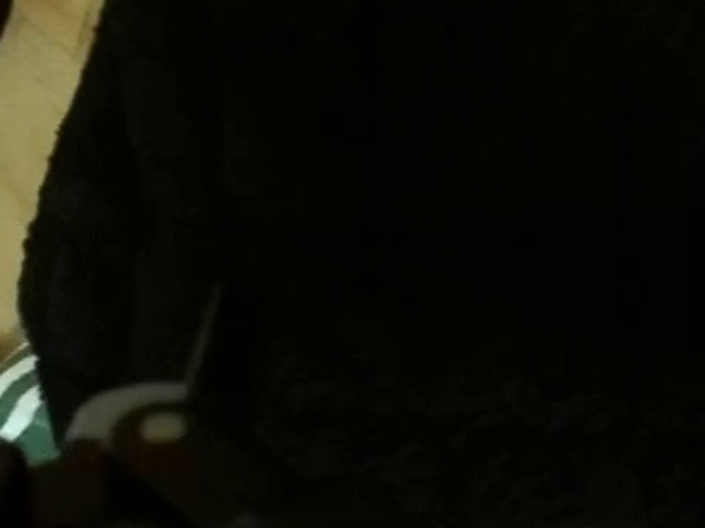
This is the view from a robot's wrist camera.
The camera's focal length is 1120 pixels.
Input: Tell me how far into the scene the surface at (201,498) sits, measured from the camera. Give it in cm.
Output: 10.5 cm
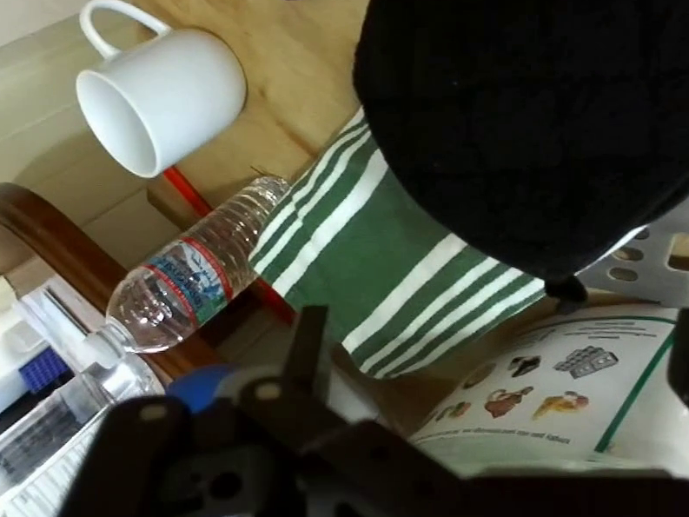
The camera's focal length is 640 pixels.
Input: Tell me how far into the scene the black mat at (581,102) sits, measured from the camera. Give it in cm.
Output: 23.5 cm
